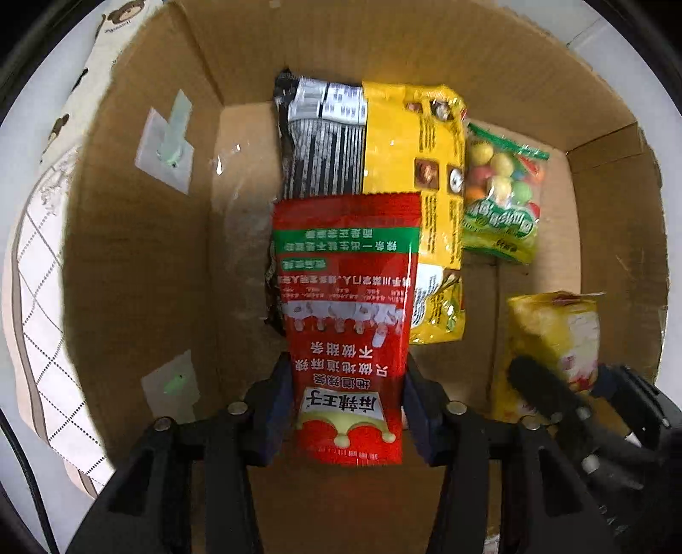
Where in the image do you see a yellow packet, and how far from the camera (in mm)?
[408,139], 119 mm

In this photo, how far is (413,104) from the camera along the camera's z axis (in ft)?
0.395

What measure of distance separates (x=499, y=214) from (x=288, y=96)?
5.52 inches

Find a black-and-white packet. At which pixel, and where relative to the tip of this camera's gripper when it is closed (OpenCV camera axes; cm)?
[319,157], offset (-1.1, -9.8, -1.1)

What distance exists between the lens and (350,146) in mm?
119

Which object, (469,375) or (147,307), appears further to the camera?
(469,375)

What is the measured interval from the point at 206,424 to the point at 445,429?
0.078m

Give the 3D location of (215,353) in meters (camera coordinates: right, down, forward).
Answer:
(-0.080, 0.042, 0.148)

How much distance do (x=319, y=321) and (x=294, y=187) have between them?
6.8 cm

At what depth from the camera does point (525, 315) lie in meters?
0.098

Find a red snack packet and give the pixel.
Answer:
(346, 299)

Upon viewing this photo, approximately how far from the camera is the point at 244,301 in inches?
6.01

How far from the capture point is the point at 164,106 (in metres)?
0.080

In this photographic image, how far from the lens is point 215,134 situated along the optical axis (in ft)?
0.450

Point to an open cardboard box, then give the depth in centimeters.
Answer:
[140, 256], 8.4 centimeters

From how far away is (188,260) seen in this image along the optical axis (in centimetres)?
12.3

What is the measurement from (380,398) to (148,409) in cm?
9.8

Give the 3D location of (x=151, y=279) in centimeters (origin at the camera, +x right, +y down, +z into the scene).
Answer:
(-8.2, -0.3, 9.1)

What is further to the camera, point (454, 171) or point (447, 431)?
point (454, 171)

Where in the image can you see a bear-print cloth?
(56,132)

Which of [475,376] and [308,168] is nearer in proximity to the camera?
[308,168]

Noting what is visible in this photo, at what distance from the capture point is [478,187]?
13.4 centimetres
